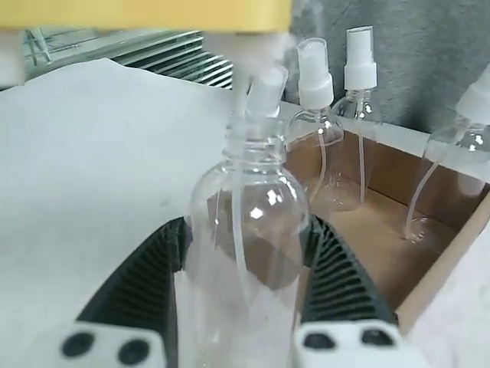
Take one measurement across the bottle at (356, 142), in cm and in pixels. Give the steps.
Real size ~ 15.2 cm
Opposite edges: (356, 28), (357, 206)
Size in pixels = sqrt((357 - 356)**2 + (206 - 28)**2) = 178 px
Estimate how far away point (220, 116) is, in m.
0.512
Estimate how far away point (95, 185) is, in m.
0.364
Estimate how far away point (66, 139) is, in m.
0.445
